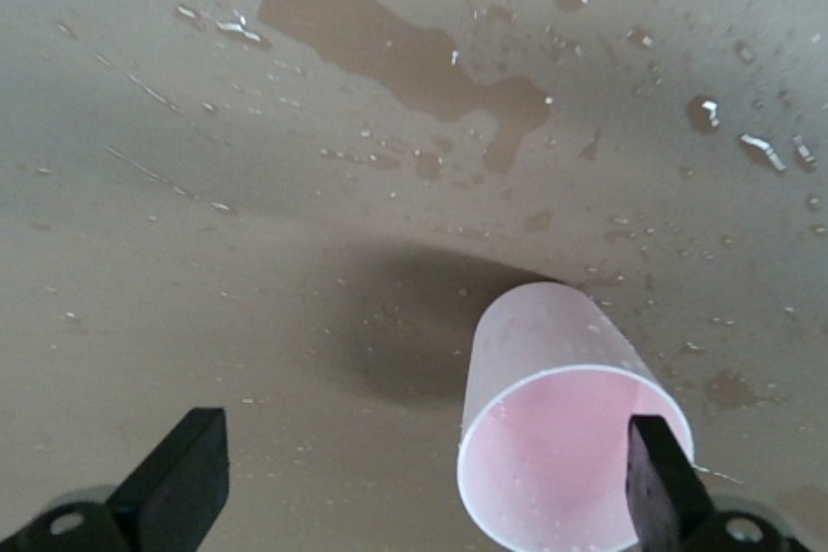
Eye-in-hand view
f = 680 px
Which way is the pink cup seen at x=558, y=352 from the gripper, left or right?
right

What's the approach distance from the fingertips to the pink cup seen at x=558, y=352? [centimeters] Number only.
5.5

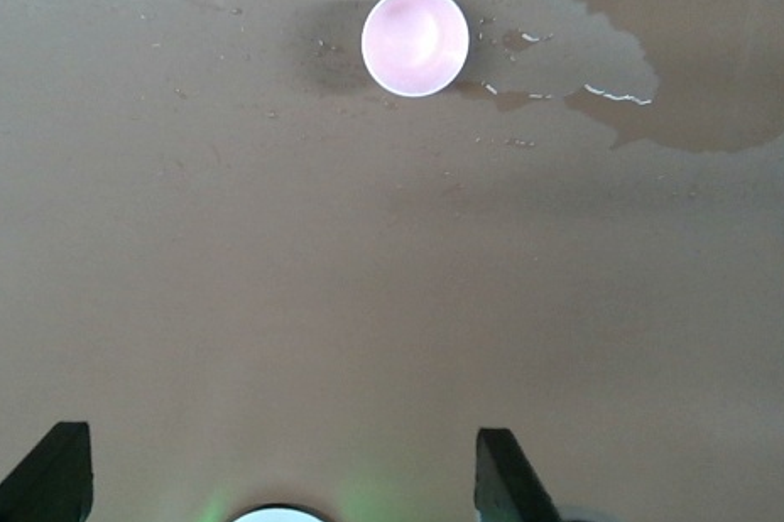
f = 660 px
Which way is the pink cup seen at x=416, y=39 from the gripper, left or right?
right

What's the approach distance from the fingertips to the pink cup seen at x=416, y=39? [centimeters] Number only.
35.4

